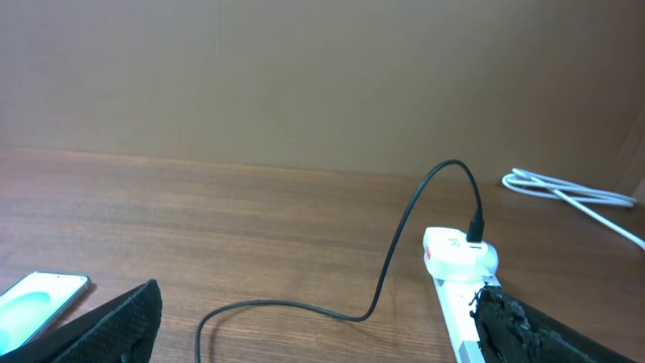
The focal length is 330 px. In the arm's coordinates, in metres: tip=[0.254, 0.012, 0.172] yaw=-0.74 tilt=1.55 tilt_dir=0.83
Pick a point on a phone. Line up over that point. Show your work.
Phone: at (45, 292)
Where the gripper would land: below the picture
Offset right in the picture: about -0.260 m
Offset up in the picture: about 0.166 m
Picture right, in the arm's axes = (cos(yaw), sin(yaw)) = (cos(-0.74), sin(-0.74)) = (0.738, -0.674)
Picture up, in the arm's axes = (-sin(yaw), cos(yaw)) = (0.674, 0.738)
Move = offset right * picture right + offset up * picture up = -0.260 * (0.738, -0.674) + 0.166 * (0.674, 0.738) = (-0.080, 0.298) m
Goal = tip + move = (0.254, 0.012) + (-0.080, 0.298) = (0.174, 0.310) m
Length of the move = sqrt((-0.080)^2 + 0.298^2) = 0.309 m
Lined up before moving (within 0.02 m)? 0.309 >= 0.02, so no
